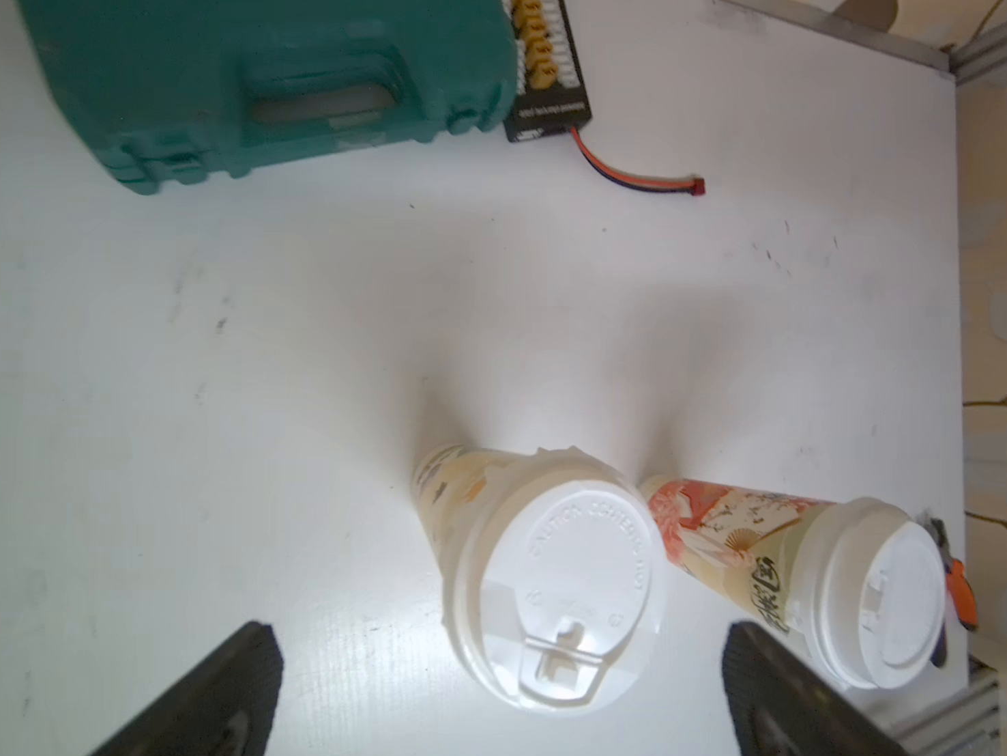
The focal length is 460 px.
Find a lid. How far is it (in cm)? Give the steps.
Position in the image: (569, 591)
Endpoints: (554, 476), (572, 711)
Size in the image = √((572 − 554)² + (711 − 476)²) = 236 px
Actual size ≈ 8.1 cm
Depth = focal length × actual size ÷ size in the image = 460 × 8.1 ÷ 236 = 15.8 cm
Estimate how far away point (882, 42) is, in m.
0.508
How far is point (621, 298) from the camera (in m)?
0.378
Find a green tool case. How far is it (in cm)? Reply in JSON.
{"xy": [200, 76], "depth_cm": 22.6}
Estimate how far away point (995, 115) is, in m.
0.565
